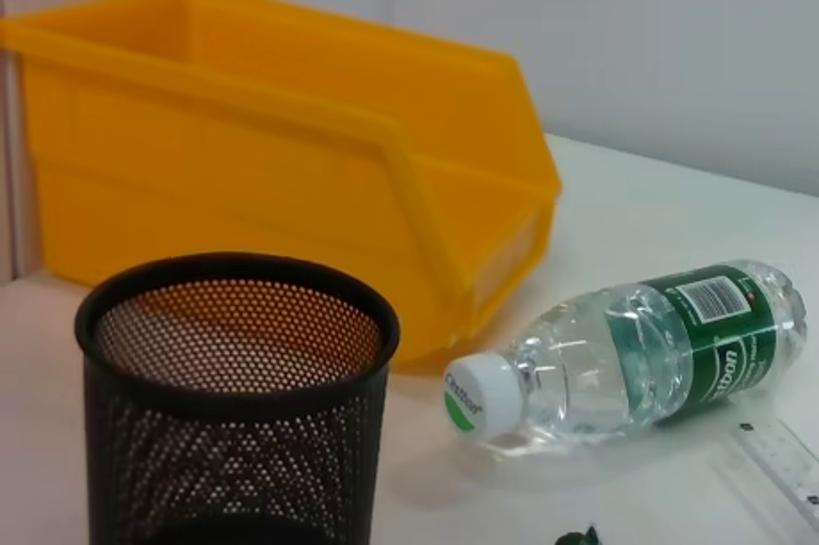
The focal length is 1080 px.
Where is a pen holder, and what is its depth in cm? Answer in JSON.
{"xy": [234, 485], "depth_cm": 26.9}
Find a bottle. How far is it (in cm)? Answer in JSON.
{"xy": [632, 351], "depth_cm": 42.7}
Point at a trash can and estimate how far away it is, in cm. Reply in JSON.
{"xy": [269, 129], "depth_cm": 42.6}
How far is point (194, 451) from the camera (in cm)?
26.2
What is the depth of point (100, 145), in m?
0.456
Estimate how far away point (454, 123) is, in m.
0.536
